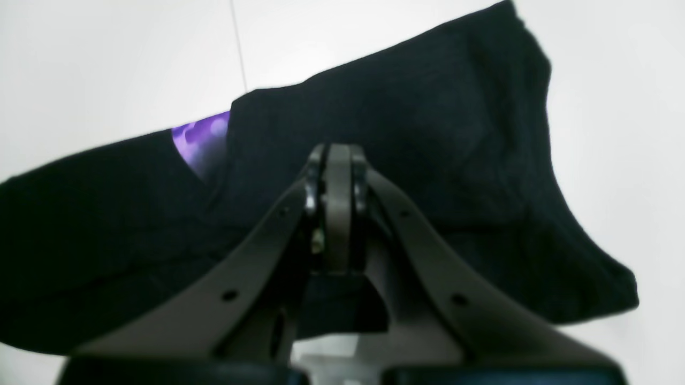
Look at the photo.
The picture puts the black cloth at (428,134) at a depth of 19.2 cm.
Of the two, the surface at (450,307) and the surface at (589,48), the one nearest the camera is the surface at (450,307).
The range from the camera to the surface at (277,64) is 23.3 cm.
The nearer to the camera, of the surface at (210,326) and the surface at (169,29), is the surface at (210,326).
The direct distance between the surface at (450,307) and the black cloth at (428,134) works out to 15.3 cm.
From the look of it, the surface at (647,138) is 17.6 cm from the camera.
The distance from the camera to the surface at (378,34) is 21.8 cm.
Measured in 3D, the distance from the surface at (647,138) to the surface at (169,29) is 36.7 cm.
